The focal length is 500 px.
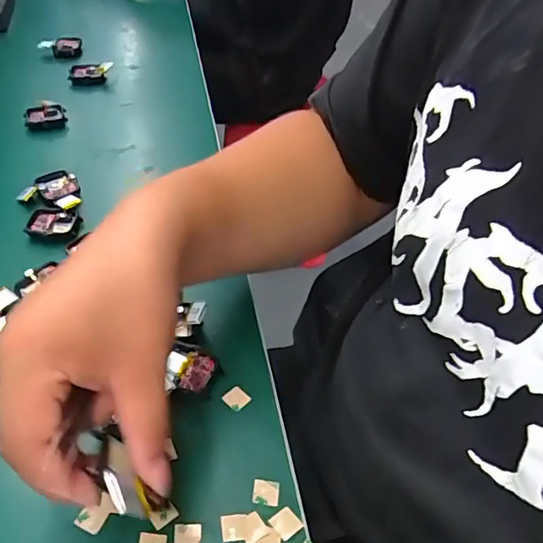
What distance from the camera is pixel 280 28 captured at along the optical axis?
1.094m

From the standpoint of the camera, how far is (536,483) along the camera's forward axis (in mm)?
229

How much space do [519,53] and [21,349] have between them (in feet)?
0.807

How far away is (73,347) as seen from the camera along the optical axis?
20.1 cm

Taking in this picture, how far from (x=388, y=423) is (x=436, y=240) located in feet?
0.377

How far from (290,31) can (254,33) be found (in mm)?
86

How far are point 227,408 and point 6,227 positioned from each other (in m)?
0.281

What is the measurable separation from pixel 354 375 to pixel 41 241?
29.1 centimetres

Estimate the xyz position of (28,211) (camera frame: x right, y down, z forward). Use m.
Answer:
(-0.234, -0.056, 0.465)

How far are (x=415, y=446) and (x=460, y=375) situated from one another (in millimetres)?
52

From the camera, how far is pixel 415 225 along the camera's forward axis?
29.9 cm

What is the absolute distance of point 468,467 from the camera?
267 mm

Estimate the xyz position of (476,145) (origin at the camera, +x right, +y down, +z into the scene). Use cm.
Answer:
(9.3, -5.6, 26.1)

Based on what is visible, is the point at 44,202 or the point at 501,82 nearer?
the point at 501,82

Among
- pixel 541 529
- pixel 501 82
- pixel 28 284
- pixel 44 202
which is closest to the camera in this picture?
pixel 541 529

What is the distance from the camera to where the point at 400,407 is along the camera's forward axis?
0.307m

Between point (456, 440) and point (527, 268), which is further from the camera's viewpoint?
point (456, 440)

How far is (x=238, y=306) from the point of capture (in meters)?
0.408

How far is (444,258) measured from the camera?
27.4 centimetres

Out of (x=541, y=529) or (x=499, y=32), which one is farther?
(x=499, y=32)

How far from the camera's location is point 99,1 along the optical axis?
89.1 centimetres

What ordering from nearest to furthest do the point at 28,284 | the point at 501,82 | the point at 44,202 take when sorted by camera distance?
the point at 501,82
the point at 28,284
the point at 44,202

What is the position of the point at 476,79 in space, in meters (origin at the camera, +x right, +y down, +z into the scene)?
(0.093, -0.088, 0.266)
